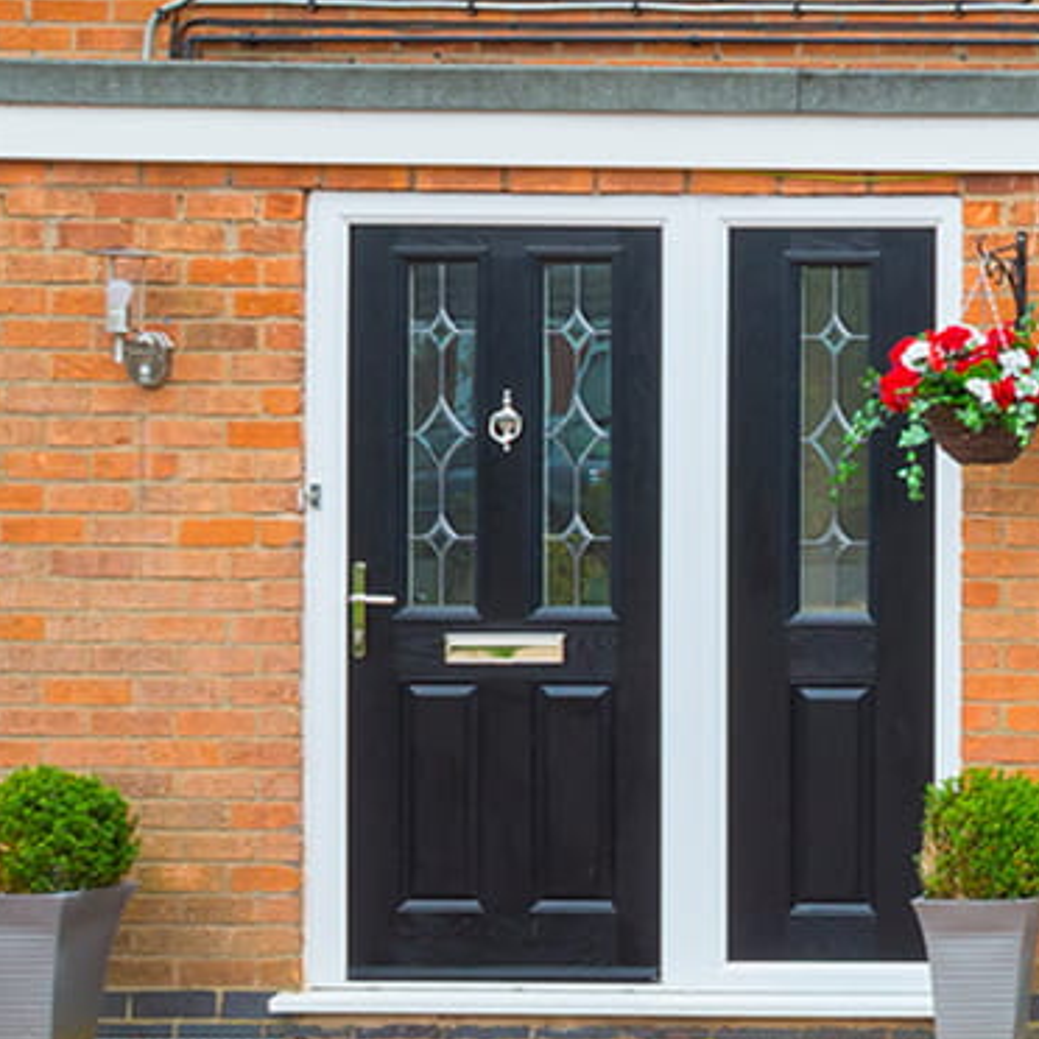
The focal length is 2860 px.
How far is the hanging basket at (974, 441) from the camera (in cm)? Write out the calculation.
Edge pixels: (925, 417), (1024, 449)
Physical size ≈ 28.5 cm
Size in pixels = √((1024 - 925)² + (449 - 417)²) = 104 px
Distance from the camera = focal length × physical size / size in pixels = 2860 × 28.5 / 104 = 783.8 cm
